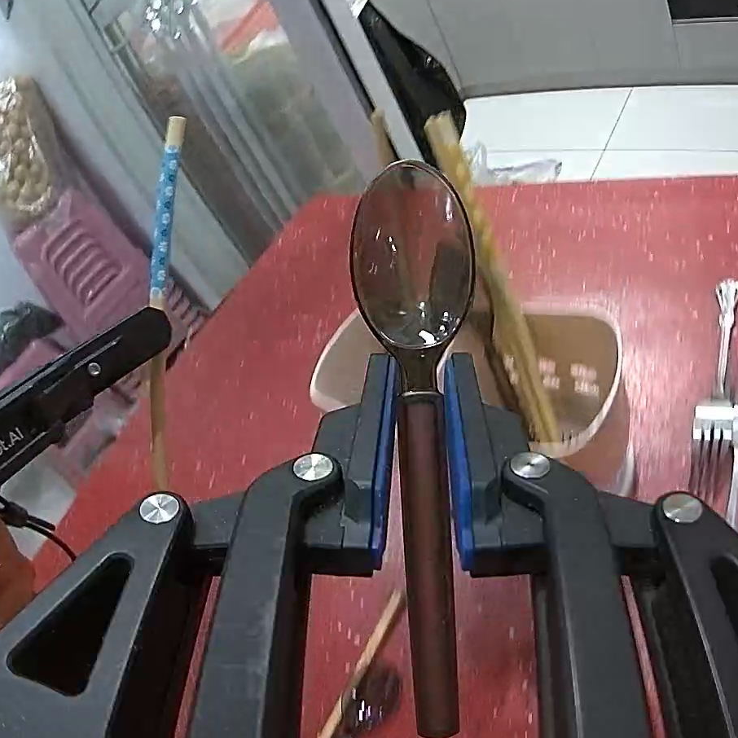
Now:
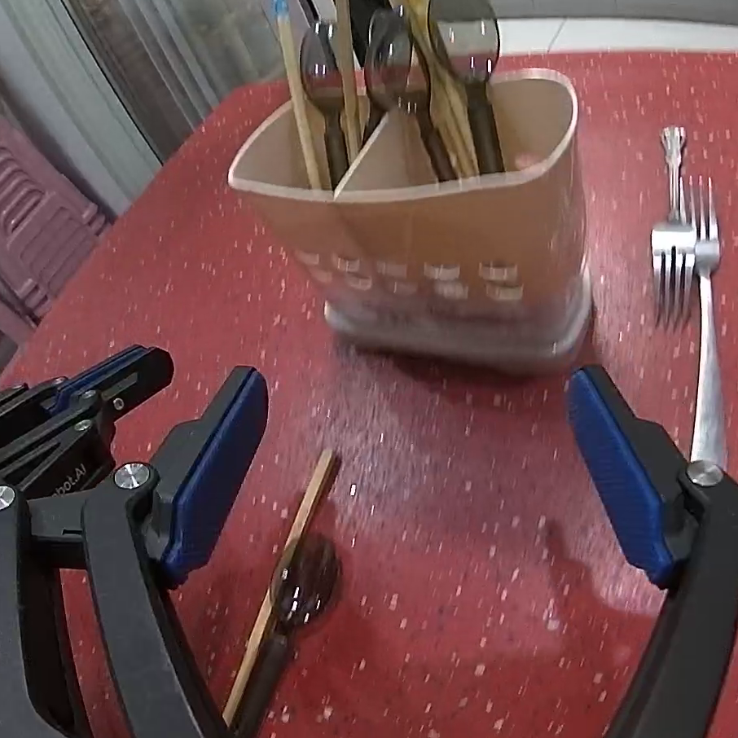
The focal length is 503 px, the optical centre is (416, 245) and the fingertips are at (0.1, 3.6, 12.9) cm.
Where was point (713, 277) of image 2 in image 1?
out of view
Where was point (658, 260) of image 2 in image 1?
[698, 433]
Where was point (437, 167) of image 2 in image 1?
[503, 391]
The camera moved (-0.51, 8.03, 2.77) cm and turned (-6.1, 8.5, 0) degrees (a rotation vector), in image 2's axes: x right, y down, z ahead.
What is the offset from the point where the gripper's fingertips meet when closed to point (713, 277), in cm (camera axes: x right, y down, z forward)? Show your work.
In image 1: out of view, so can't triangulate
Depth ≈ 25.3 cm
Right of the camera ≈ 17.2 cm
Down from the camera ≈ 1.8 cm
From the fingertips = (right, down, depth) − fingertips = (17.2, 1.8, 25.3) − (0.1, 3.6, 12.9) = (17.1, -1.8, 12.4) cm
If I closed now, would that point be between the fingertips? no
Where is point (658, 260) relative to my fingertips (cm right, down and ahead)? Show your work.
In image 1: (698, 433)
Lens distortion: too large to triangulate
Depth ≈ 25.6 cm
Right of the camera ≈ 13.5 cm
Down from the camera ≈ 0.8 cm
From the fingertips = (right, down, depth) − fingertips = (13.5, 0.8, 25.6) − (0.1, 3.6, 12.9) = (13.4, -2.8, 12.7) cm
If I closed now, would that point be between the fingertips? no
